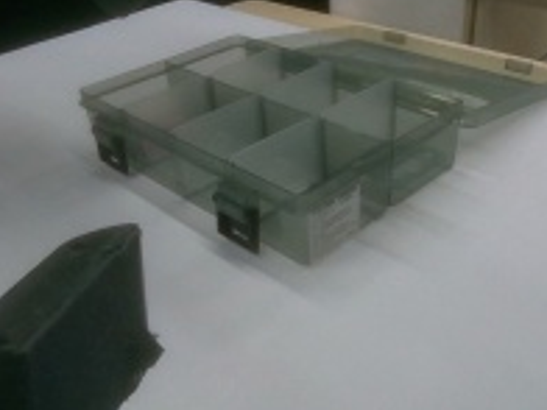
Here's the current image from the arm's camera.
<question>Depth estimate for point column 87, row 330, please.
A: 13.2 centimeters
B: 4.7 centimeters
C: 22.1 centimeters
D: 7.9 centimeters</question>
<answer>D</answer>
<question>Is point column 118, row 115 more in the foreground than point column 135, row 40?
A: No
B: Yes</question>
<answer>B</answer>
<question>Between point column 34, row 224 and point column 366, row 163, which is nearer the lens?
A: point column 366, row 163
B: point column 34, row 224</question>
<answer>A</answer>
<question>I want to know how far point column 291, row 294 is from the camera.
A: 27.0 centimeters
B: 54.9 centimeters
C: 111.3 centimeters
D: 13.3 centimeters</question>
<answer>A</answer>
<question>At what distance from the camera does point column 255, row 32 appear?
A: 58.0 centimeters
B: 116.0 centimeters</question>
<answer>A</answer>
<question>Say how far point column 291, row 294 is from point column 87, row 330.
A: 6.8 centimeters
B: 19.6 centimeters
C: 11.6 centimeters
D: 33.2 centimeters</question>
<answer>B</answer>
